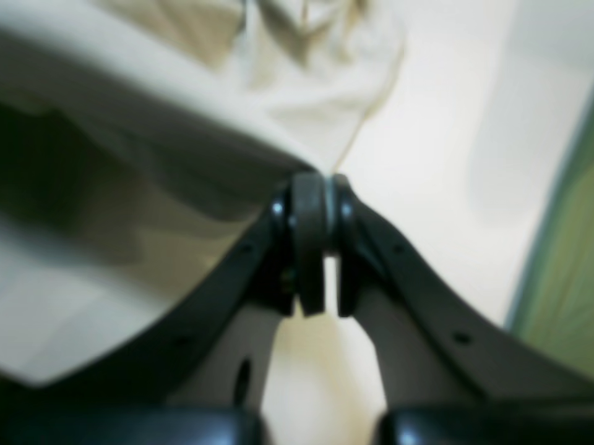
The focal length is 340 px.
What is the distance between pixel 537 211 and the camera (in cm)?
26.7

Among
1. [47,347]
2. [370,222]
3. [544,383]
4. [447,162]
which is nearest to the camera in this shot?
[544,383]

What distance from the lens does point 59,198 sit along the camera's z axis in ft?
0.632

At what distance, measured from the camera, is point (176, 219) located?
204 mm

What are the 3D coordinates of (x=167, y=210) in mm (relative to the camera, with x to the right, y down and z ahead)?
(-74, -7, 203)

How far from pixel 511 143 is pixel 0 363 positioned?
14.37 inches

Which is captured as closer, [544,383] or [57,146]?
[544,383]

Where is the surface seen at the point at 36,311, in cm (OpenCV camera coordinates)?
(-13.4, 4.6, 18.6)

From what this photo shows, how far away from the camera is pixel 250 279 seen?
7.6 centimetres

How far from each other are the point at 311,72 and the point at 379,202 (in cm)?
9.7

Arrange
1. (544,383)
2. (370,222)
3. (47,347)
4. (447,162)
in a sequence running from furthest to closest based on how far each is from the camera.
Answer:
(447,162), (47,347), (370,222), (544,383)

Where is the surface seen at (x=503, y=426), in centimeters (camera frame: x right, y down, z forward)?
(2.3, 2.3, 3.6)

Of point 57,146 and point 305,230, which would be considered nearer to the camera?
point 305,230

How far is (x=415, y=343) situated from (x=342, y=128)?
175mm

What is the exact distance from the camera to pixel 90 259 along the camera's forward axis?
0.634 ft

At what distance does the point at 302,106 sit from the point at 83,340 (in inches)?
7.00

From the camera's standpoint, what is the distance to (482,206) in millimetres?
256

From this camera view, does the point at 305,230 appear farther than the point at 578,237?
No

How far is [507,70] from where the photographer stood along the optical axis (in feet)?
0.894

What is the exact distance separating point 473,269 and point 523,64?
0.186m

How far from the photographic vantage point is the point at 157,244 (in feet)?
0.659

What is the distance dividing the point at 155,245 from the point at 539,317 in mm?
287

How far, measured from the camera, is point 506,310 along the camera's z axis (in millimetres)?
253
